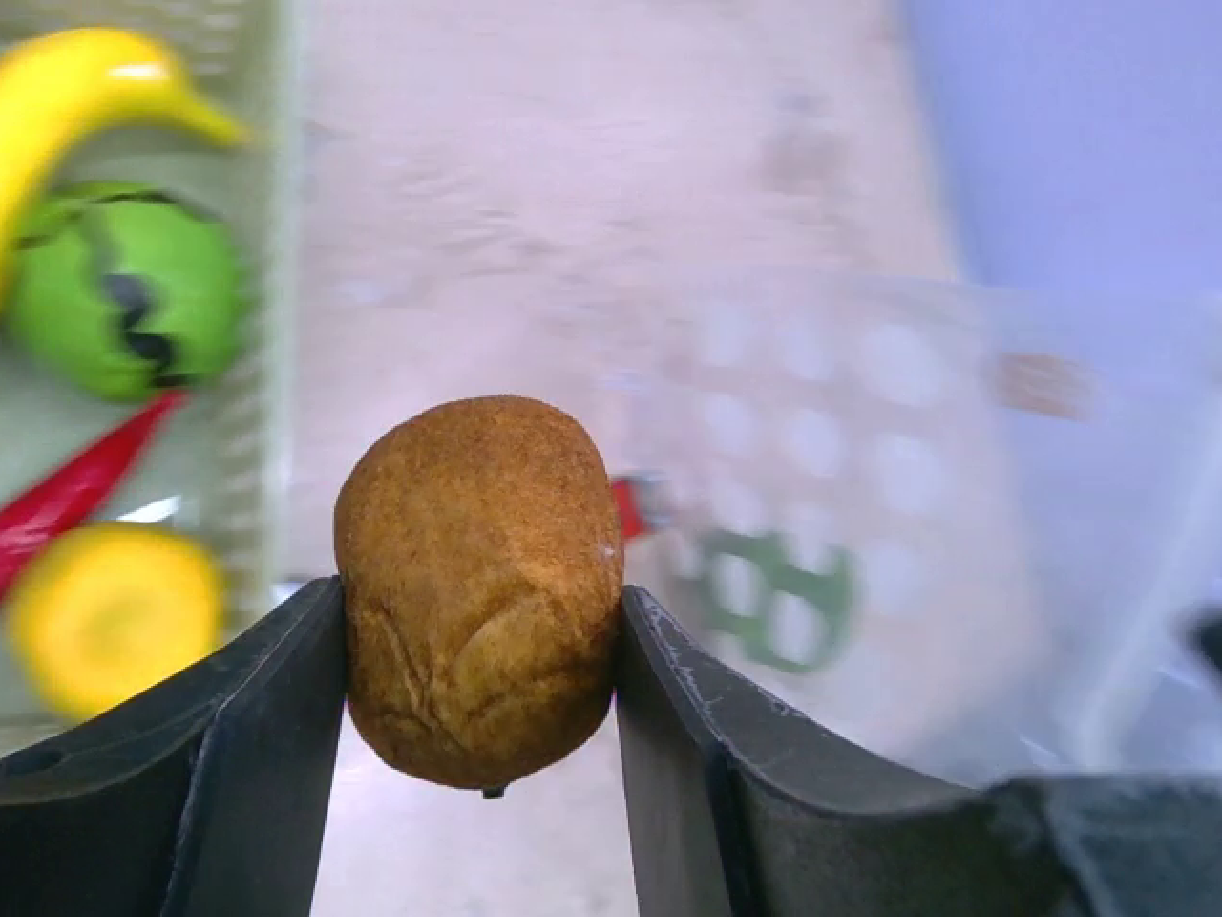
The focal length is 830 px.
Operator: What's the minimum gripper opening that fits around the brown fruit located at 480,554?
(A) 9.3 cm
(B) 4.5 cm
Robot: (B) 4.5 cm
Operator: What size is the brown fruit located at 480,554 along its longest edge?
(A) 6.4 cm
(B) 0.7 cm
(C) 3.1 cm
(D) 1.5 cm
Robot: (A) 6.4 cm
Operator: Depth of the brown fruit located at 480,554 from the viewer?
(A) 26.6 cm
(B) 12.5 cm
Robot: (B) 12.5 cm
